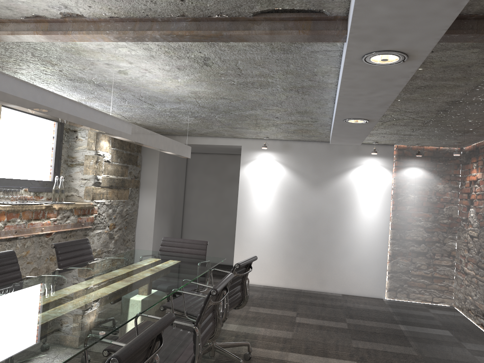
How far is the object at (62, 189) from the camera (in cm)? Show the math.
Edge pixels: (62, 176), (61, 203)
Actual size ≈ 30.0 cm
Size in pixels = √((62 - 61)² + (203 - 176)²) = 27 px
Focal length ≈ 420 px
Distance from the camera = focal length × actual size / size in pixels = 420 × 30.0 / 27 = 466.7 cm
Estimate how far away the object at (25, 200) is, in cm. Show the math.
Edge pixels: (14, 202), (35, 202)
Actual size ≈ 21.3 cm
Size in pixels = 35 - 14 = 21 px
Distance from the camera = focal length × actual size / size in pixels = 420 × 21.3 / 21 = 426.0 cm
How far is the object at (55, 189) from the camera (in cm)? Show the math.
Edge pixels: (56, 175), (54, 203)
Actual size ≈ 30.0 cm
Size in pixels = √((56 - 54)² + (203 - 175)²) = 28 px
Distance from the camera = focal length × actual size / size in pixels = 420 × 30.0 / 28 = 450.0 cm
